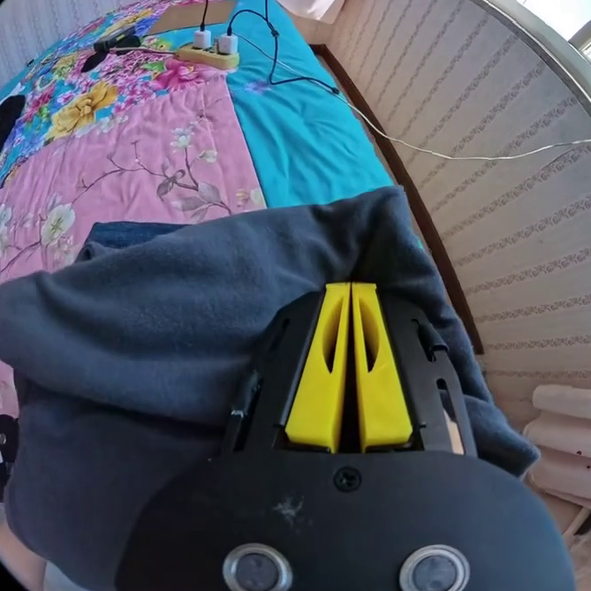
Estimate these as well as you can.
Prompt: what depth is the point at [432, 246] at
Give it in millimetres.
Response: 952 millimetres

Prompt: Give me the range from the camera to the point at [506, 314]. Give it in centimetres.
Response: 67.5 centimetres

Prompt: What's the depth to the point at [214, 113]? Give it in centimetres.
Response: 40.6 centimetres

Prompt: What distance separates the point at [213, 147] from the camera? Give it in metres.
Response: 0.391 metres

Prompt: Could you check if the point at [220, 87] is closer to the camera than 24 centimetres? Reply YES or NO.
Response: NO

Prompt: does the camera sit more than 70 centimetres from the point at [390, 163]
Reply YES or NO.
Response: YES

